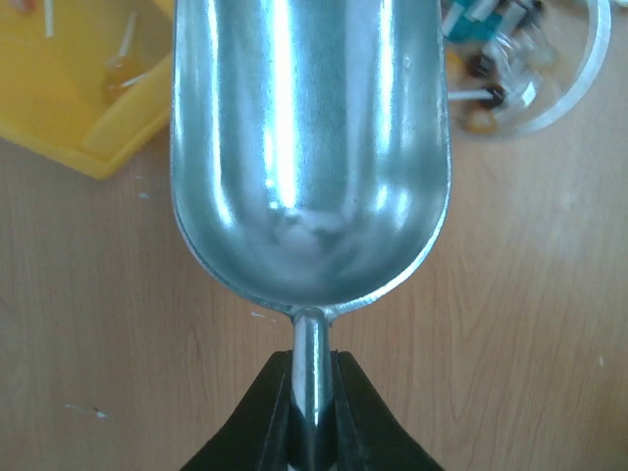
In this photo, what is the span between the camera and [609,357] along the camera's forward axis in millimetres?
245

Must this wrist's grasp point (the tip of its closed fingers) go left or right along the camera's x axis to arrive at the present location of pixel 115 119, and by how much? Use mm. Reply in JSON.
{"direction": "left", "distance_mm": 114}

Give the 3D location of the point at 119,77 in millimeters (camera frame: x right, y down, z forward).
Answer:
(-126, -106, 250)

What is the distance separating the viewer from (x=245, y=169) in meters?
0.10

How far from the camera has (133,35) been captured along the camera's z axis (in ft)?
0.81

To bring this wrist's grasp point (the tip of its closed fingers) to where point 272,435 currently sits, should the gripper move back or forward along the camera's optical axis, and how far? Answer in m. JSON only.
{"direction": "back", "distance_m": 0.037}

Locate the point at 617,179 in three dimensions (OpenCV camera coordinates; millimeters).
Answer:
(178, -34, 220)

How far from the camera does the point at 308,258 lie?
97 mm

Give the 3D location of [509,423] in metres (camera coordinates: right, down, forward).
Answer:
(0.141, 0.131, 0.269)

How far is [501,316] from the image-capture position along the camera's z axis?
251 millimetres

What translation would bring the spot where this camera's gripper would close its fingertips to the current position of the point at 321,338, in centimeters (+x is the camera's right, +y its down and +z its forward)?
(0.1, -1.6, -2.4)

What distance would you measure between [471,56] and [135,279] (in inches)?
10.71

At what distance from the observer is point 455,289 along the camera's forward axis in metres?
0.25

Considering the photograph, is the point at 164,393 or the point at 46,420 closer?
the point at 164,393

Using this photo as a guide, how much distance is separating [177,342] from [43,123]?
0.18m

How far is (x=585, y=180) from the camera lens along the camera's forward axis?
223 mm

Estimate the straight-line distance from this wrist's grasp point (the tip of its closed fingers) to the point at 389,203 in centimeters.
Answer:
4.7

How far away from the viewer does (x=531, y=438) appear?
268 millimetres

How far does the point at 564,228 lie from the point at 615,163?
1.74 inches

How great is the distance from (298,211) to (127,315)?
25.8 cm

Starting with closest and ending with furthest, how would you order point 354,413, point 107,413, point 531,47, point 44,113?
1. point 354,413
2. point 531,47
3. point 44,113
4. point 107,413

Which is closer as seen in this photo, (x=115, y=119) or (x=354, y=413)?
(x=354, y=413)

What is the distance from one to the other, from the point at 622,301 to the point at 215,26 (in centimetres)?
27.4

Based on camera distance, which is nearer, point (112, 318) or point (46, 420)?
point (112, 318)

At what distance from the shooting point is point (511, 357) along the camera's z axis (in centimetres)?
25.7

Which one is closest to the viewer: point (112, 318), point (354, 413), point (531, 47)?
point (354, 413)

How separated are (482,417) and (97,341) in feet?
1.00
